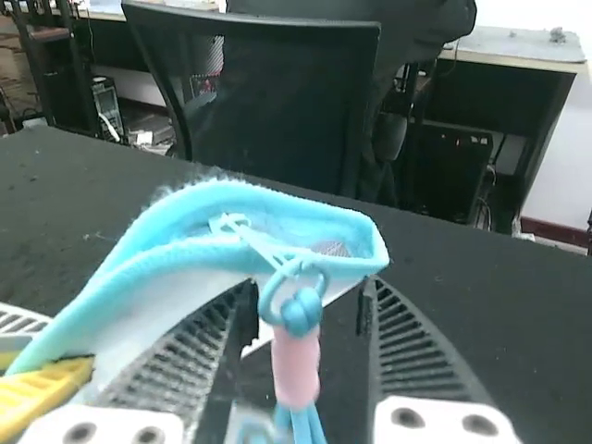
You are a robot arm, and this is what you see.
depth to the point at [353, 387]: 0.286 m.
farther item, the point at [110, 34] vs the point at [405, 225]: The point at [110, 34].
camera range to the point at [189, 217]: 0.129 m.
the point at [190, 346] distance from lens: 0.096 m.
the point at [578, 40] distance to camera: 1.239 m.
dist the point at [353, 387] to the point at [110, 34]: 2.047 m.
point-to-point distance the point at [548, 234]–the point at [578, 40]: 0.667 m.
